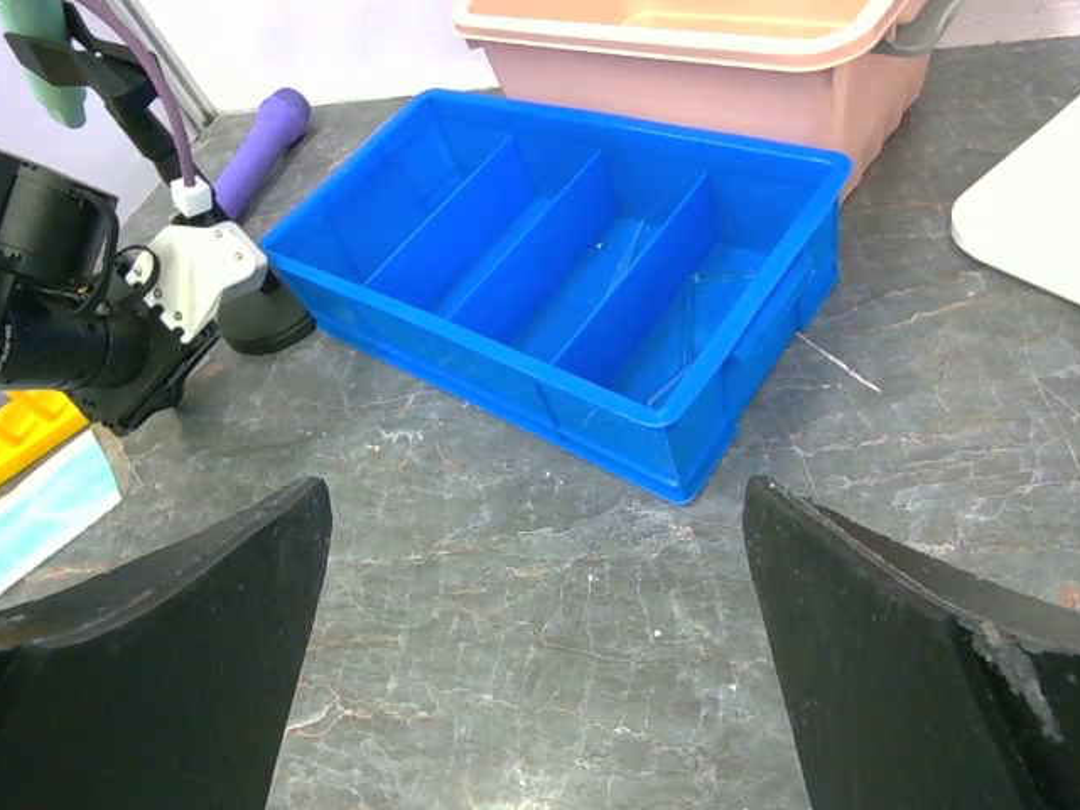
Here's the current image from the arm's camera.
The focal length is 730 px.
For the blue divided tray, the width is 20.5 cm.
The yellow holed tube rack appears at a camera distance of 57.5 cm.
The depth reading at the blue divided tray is 51.0 cm.
